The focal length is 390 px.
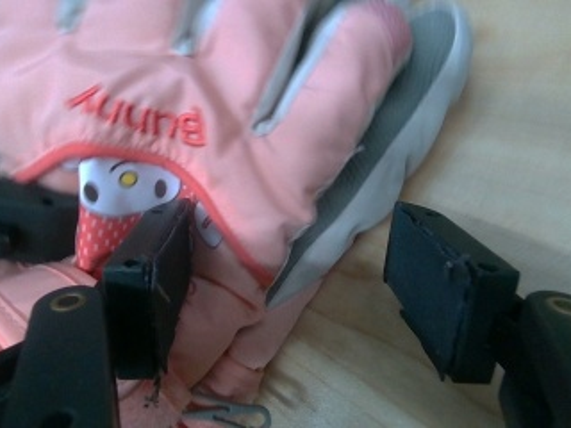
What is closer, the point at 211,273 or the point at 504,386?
the point at 504,386

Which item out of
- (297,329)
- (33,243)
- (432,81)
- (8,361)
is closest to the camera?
(8,361)

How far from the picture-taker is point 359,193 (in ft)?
0.39

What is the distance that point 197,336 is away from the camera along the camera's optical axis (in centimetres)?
9.3

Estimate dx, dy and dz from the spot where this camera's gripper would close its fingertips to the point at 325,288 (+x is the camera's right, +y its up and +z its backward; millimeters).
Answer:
(14, -15, -14)

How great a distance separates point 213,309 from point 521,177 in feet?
0.31

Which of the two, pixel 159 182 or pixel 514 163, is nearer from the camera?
pixel 159 182

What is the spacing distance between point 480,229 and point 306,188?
0.06 metres

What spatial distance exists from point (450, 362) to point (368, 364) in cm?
4.4

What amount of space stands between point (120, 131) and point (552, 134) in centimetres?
12.3

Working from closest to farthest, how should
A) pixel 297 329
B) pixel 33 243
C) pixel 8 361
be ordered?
pixel 8 361 < pixel 33 243 < pixel 297 329

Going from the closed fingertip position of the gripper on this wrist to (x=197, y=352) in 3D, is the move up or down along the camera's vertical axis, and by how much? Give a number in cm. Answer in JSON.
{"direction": "down", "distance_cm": 2.6}

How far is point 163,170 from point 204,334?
0.04 meters

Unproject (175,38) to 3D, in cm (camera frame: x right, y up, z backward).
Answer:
(-2.9, 4.6, -9.8)

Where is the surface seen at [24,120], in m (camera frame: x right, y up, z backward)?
(-0.080, 0.029, -0.111)

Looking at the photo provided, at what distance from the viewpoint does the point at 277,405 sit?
0.395ft

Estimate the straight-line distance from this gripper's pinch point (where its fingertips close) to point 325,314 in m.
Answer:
0.03

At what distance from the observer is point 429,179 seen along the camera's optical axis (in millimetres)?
126

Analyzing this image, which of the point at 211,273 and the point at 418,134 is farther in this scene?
the point at 418,134

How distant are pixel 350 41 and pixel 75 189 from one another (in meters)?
0.08

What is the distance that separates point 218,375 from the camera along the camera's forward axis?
4.05 inches

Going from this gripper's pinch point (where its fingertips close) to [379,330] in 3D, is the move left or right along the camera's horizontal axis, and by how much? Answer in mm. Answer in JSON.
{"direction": "right", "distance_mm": 29}

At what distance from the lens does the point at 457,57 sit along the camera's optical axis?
0.11 metres

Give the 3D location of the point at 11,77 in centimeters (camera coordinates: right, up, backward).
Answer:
(-8.6, 4.3, -11.4)

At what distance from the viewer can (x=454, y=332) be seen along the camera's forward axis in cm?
7.3

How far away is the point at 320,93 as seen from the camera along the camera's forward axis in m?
0.10

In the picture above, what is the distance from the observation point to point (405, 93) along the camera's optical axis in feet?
0.40
